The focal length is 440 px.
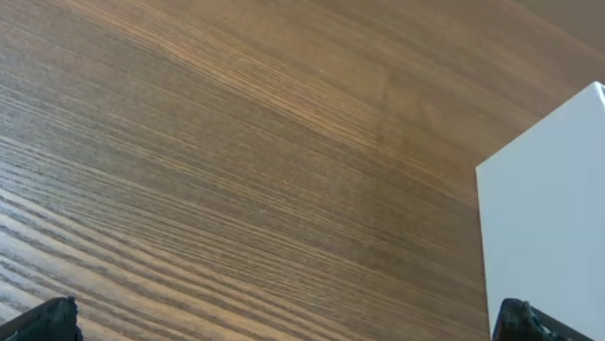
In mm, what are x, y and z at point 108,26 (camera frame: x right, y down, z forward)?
(-121, -90, 266)

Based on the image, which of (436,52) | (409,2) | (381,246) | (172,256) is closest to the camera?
(172,256)

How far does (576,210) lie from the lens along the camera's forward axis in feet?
0.789

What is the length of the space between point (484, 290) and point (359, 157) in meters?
0.117

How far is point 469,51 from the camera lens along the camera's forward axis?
445 mm

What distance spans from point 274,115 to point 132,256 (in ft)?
0.421

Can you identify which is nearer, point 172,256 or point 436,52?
point 172,256

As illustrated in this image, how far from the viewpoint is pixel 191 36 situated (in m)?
0.291

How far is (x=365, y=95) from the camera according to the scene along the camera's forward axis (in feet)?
1.101

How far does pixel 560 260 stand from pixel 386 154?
0.406 ft

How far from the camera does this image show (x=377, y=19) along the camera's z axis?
1.323 feet

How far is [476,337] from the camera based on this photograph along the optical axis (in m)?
0.259

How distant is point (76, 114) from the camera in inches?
8.88

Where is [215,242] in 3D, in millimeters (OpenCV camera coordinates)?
(-45, 37, 221)

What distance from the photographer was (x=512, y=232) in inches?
11.03

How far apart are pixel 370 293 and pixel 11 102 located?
215 millimetres

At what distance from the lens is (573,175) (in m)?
0.253

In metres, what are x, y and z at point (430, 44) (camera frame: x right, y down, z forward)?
(0.123, -0.121, 0.421)

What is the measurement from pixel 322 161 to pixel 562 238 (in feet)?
0.469

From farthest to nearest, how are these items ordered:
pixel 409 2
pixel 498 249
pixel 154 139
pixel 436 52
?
pixel 409 2
pixel 436 52
pixel 498 249
pixel 154 139

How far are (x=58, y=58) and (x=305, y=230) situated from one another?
0.170m

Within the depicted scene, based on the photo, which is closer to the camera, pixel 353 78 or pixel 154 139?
pixel 154 139

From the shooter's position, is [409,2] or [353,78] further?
[409,2]
